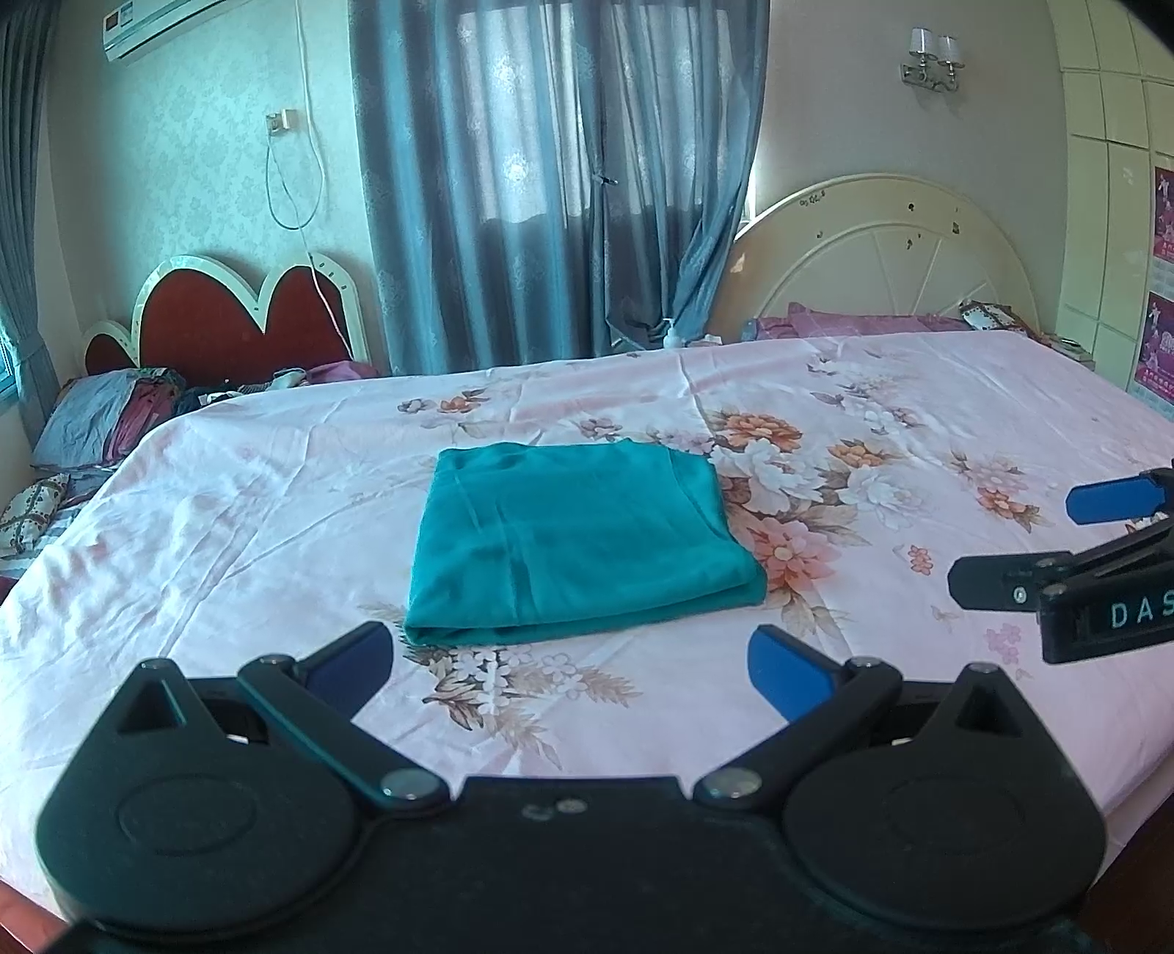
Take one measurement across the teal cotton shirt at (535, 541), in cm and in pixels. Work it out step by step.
True size ~ 24.4 cm
Edges: (416, 548), (729, 531)
Size in the image = sqrt((729 - 416)**2 + (548 - 531)**2) = 313 px
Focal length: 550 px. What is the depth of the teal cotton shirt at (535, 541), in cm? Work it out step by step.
Distance from the camera = focal length * true size / size in the image = 550 * 24.4 / 313 = 42.9 cm
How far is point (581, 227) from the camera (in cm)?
162.3
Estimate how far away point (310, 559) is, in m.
0.45
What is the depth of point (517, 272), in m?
1.70
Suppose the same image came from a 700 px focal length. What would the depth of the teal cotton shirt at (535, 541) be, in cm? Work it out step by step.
Distance from the camera = focal length * true size / size in the image = 700 * 24.4 / 313 = 54.6 cm
